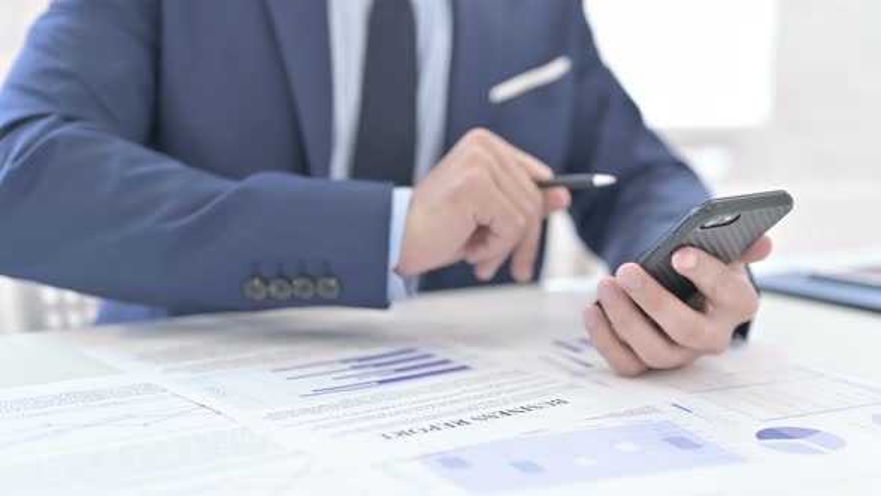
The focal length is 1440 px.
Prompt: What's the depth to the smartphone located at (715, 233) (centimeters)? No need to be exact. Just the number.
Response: 102

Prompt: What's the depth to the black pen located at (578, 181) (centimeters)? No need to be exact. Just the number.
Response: 118

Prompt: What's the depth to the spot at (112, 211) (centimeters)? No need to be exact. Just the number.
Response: 117

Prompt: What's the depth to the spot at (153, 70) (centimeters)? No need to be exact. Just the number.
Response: 136

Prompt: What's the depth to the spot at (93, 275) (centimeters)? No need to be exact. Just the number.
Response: 118

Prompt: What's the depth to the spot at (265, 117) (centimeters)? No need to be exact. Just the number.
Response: 138

